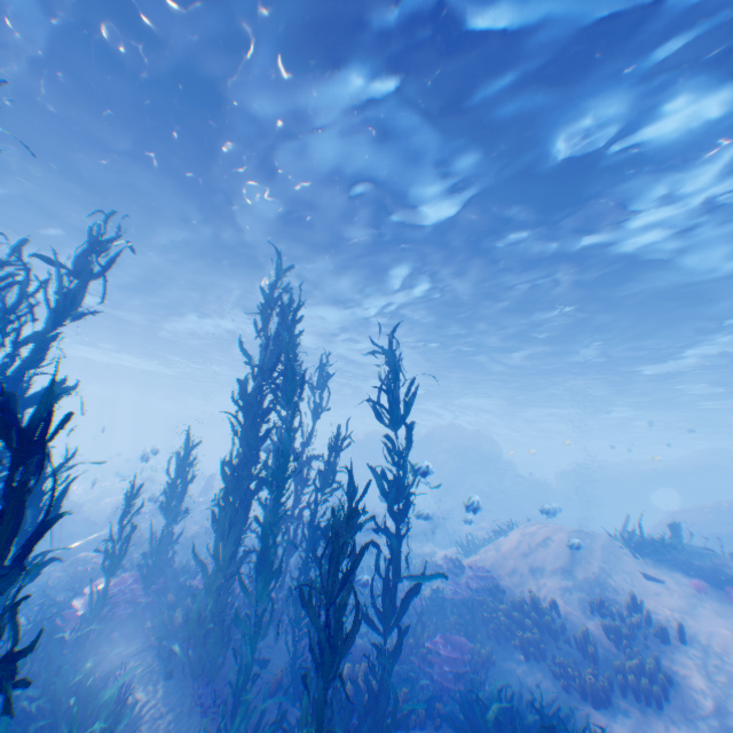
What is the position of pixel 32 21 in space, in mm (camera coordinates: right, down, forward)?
(-6925, -7162, 7602)

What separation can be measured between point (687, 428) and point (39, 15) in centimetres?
2460

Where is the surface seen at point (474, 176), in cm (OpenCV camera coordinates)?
(300, -525, 1015)

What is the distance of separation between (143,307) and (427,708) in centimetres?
2343

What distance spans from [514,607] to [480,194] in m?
11.7

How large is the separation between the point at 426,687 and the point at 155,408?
8097cm

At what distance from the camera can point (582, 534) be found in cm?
1240

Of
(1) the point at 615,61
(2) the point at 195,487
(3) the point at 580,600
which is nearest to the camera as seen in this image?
(1) the point at 615,61

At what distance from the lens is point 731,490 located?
100 feet

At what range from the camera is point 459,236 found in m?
12.6

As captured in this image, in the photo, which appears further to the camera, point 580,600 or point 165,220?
point 165,220

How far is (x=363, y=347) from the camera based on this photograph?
24828 mm

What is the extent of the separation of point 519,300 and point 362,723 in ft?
50.3

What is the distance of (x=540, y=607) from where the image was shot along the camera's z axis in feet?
31.2

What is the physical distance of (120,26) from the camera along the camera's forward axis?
7.52 metres

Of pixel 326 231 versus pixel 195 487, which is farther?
pixel 195 487

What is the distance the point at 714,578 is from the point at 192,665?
45.5ft

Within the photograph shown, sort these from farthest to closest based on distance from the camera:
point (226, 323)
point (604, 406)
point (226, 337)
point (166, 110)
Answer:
1. point (604, 406)
2. point (226, 337)
3. point (226, 323)
4. point (166, 110)

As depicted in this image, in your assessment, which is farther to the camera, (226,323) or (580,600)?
(226,323)

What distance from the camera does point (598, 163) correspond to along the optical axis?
9305 mm

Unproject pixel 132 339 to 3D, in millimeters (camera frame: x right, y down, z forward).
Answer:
(-18643, -2142, 29172)

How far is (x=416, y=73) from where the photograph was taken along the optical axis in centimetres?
775

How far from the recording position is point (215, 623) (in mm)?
6555
